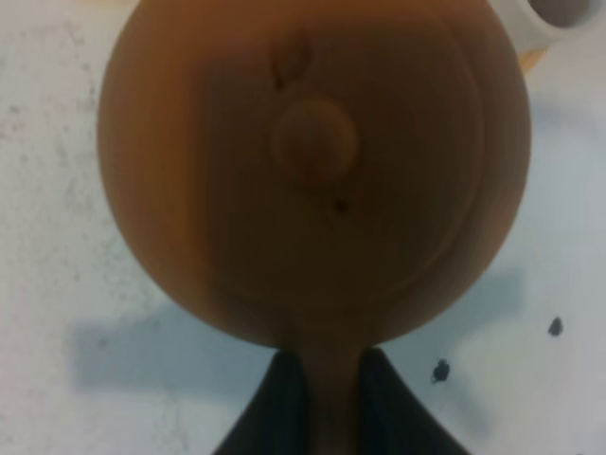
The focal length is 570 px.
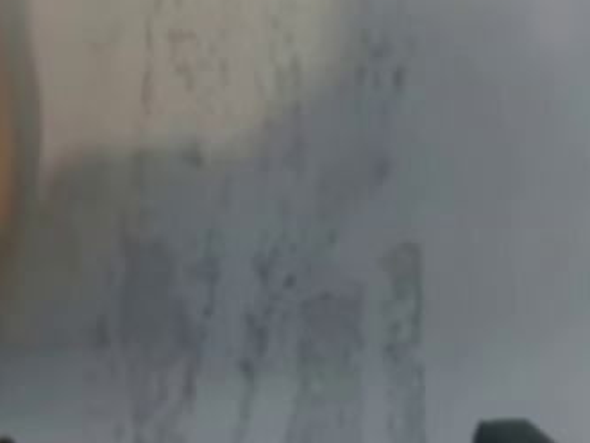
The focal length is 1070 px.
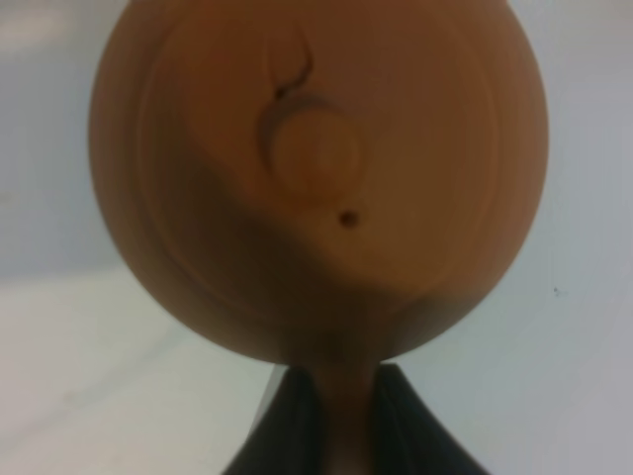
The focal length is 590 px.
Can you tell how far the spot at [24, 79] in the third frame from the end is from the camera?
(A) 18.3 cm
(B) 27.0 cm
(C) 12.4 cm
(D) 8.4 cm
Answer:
(A) 18.3 cm
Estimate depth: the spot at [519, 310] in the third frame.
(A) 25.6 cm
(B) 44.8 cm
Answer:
(A) 25.6 cm
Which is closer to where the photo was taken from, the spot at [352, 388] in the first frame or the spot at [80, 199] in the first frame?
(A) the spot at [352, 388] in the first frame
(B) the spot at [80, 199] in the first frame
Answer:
(A) the spot at [352, 388] in the first frame
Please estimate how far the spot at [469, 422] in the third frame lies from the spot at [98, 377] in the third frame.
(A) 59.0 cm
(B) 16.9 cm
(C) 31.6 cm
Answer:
(B) 16.9 cm
